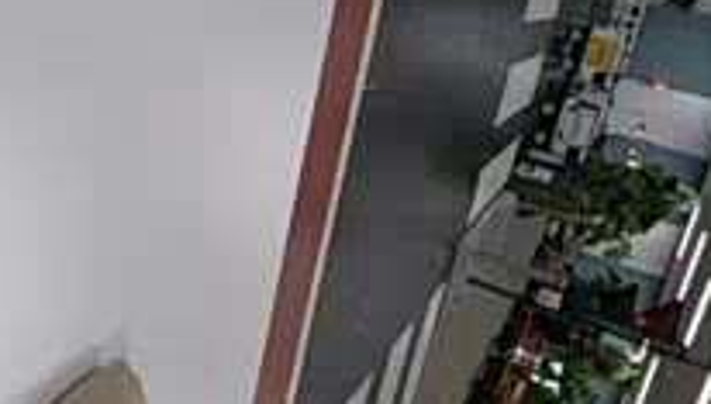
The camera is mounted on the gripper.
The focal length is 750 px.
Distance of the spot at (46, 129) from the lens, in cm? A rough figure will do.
30 cm
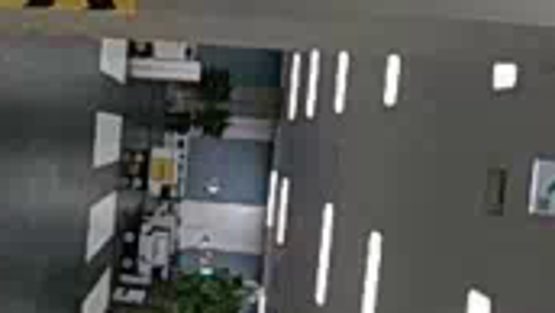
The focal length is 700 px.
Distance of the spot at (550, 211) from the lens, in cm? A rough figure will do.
314 cm
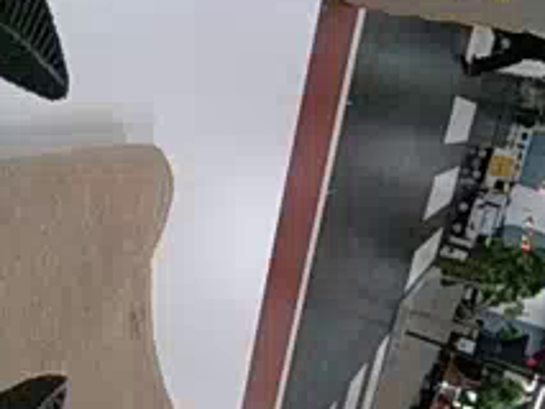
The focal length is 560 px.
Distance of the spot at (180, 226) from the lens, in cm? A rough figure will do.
42 cm
